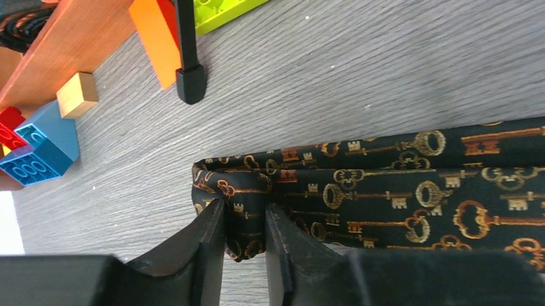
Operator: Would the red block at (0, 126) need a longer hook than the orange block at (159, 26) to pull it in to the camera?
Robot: yes
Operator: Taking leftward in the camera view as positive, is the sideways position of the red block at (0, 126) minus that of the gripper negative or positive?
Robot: positive
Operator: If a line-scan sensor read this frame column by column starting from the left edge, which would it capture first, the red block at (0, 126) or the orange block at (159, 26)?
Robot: the red block
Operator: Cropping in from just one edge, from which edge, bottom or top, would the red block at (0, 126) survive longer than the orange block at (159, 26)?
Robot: top
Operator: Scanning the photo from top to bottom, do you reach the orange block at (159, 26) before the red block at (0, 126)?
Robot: yes
